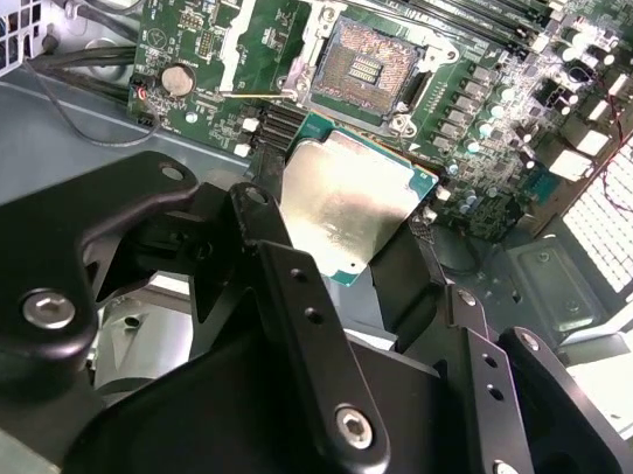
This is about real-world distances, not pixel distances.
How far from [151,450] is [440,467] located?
0.145 ft

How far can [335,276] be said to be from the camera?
0.159m

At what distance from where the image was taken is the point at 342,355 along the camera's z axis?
0.245ft

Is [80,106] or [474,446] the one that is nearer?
[474,446]

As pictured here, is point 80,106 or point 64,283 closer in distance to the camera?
point 64,283

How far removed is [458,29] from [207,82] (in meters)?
0.164

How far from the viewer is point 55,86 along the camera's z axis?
31.1cm

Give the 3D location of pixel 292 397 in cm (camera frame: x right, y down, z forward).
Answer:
(-0.4, 2.3, 6.7)

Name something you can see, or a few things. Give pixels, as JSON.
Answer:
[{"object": "cpu cover", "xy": [248, 35]}]

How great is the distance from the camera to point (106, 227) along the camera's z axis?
0.269 feet

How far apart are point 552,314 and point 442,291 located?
0.187 m

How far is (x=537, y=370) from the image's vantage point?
106 mm

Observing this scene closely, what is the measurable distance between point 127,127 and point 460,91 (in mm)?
227

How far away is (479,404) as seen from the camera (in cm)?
8.1

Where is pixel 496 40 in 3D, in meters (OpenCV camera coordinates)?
(0.112, -0.123, 0.287)

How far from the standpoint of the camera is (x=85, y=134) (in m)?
0.287

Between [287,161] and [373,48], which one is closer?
[287,161]

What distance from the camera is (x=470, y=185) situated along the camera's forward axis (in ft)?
1.148
